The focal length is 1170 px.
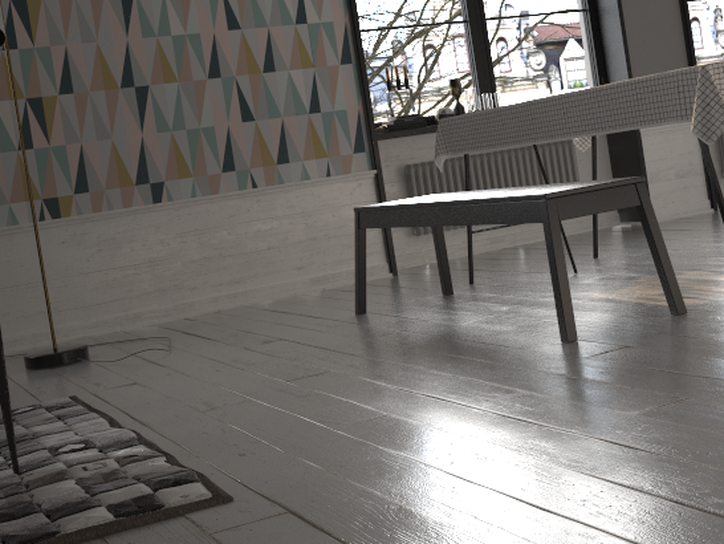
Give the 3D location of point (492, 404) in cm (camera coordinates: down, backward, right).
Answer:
(32, -290, 32)

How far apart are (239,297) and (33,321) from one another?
1017 mm

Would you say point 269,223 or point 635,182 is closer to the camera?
point 635,182

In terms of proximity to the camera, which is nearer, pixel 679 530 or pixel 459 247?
pixel 679 530

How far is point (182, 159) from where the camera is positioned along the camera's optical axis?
6072 millimetres

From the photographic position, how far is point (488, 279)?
220 inches

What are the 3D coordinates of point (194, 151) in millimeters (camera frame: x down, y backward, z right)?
(-621, -6092, -861)

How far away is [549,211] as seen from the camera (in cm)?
359

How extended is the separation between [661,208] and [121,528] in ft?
18.1

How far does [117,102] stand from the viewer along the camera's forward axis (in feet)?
19.5

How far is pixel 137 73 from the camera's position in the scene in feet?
19.6

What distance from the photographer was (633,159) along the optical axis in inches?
284

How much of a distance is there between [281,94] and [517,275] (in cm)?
167

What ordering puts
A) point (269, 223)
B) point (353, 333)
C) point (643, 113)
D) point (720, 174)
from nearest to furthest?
point (643, 113) → point (353, 333) → point (269, 223) → point (720, 174)

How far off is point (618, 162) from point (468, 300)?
282cm

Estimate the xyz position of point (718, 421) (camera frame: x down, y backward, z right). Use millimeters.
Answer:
(306, -2384, 729)

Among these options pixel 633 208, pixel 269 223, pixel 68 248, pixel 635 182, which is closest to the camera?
pixel 635 182

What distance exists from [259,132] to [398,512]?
4.30 meters

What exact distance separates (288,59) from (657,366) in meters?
3.74

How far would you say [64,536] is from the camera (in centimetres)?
232

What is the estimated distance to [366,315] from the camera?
16.4 ft

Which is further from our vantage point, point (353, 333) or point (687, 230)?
point (687, 230)

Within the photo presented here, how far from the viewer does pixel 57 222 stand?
581 centimetres
